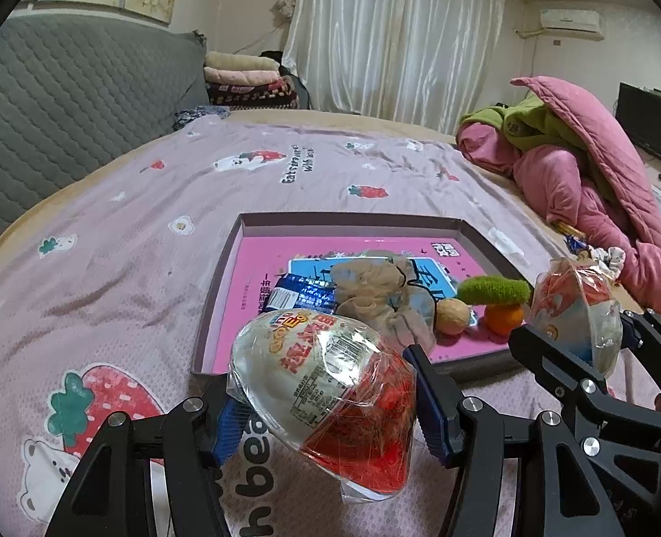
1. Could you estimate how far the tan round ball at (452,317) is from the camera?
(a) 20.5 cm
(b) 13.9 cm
a
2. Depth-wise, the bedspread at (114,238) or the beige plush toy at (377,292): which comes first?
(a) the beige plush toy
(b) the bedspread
a
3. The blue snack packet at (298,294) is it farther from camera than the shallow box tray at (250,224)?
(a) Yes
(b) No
b
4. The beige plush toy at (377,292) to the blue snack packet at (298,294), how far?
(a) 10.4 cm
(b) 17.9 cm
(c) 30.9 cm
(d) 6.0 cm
d
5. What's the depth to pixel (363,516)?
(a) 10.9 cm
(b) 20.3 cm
a
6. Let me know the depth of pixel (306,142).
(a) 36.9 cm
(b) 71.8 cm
b
